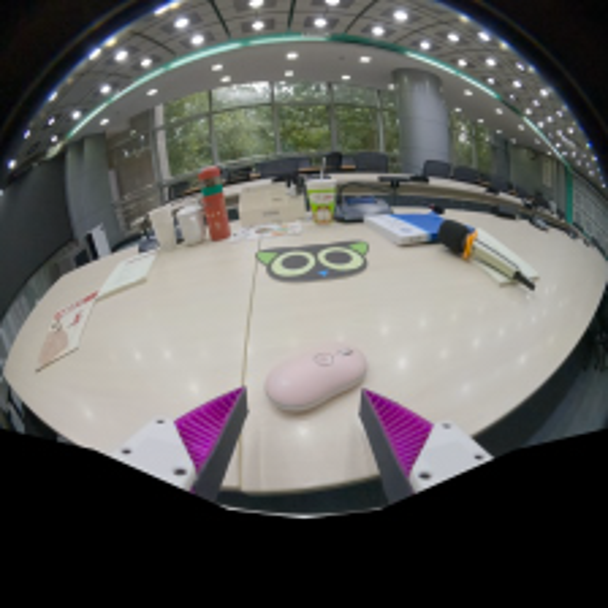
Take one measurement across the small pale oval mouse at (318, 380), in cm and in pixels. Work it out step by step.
True size ≈ 4.8 cm
Edges: (305, 354), (327, 398)
Size in the image = √((327 - 305)² + (398 - 354)²) = 49 px
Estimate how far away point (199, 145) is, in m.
3.988
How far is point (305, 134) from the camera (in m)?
4.344
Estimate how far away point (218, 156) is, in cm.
427.1
